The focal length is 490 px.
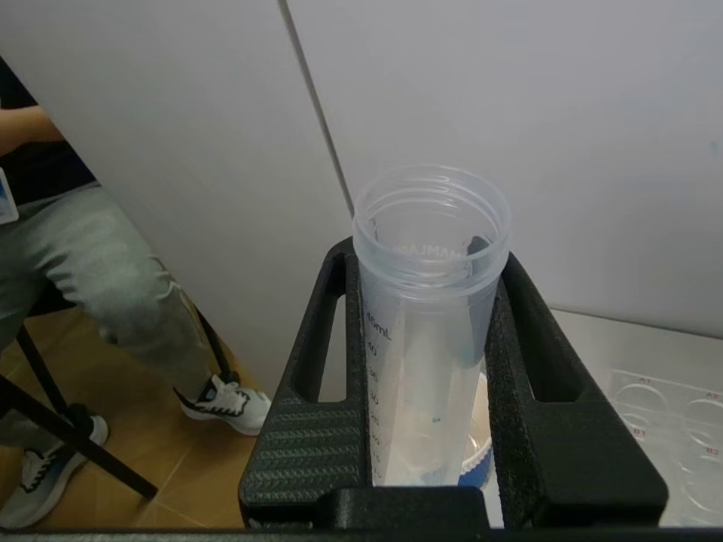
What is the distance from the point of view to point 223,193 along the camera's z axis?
1.834ft

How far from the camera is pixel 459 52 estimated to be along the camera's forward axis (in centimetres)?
30.9

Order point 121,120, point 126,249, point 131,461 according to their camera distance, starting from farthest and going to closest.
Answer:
point 131,461 → point 126,249 → point 121,120

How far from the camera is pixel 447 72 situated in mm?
323

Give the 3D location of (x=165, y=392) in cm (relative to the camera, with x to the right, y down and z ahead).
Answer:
(-59.5, 37.0, 149.9)

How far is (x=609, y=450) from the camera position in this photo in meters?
0.068

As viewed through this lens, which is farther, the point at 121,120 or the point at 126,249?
the point at 126,249

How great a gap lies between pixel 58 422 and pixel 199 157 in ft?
2.558

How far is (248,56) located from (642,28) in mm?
279

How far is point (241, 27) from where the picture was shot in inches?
14.55

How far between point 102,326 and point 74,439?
0.275 meters

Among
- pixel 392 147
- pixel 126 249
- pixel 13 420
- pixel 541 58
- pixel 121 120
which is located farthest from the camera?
pixel 13 420

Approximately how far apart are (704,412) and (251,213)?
46.4 centimetres

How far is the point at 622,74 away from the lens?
0.276 meters

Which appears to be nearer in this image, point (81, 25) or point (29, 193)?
point (81, 25)

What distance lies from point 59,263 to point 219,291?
473 millimetres

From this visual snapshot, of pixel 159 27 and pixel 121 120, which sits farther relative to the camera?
pixel 121 120

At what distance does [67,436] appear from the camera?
102.4 cm

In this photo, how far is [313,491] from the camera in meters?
0.066

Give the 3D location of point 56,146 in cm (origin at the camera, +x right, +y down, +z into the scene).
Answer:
(-67.3, -27.6, 108.6)

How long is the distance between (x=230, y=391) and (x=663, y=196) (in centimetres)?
119.9

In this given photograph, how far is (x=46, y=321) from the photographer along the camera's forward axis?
188.9 centimetres

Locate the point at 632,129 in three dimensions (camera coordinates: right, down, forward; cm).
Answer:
(17.1, -8.9, 29.8)
